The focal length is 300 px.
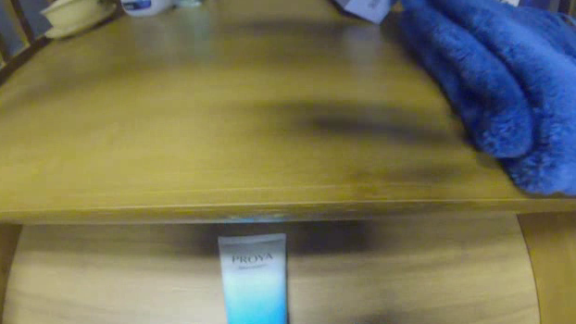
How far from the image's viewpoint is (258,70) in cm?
15.9

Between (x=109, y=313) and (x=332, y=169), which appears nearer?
(x=332, y=169)

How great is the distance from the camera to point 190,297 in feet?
0.594

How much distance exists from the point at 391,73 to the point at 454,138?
0.061 meters

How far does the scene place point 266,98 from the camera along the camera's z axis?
14.0cm

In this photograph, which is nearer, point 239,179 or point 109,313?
point 239,179

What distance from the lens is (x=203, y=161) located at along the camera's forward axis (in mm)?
112

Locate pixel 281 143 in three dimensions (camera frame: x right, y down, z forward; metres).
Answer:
(-0.003, -0.008, 0.118)

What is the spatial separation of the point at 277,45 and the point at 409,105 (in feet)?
0.311

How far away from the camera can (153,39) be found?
0.206 metres

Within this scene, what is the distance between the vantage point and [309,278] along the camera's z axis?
193mm

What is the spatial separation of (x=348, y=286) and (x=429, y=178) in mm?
122

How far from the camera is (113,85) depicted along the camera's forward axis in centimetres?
15.7

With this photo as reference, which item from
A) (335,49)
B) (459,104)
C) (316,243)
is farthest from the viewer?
(316,243)

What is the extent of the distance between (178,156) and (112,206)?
0.033m

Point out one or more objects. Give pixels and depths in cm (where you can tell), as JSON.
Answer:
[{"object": "cream lidded cup", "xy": [79, 7]}, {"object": "flat wooden countertop", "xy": [194, 128], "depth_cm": 12.5}, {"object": "soft plastic tube", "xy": [256, 311]}, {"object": "fluffy dark blue towel", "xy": [532, 91]}, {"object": "light wooden drawer", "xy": [551, 285]}]

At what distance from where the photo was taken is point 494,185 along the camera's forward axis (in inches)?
4.25

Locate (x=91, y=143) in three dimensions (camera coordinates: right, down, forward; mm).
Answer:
(-91, -15, 121)
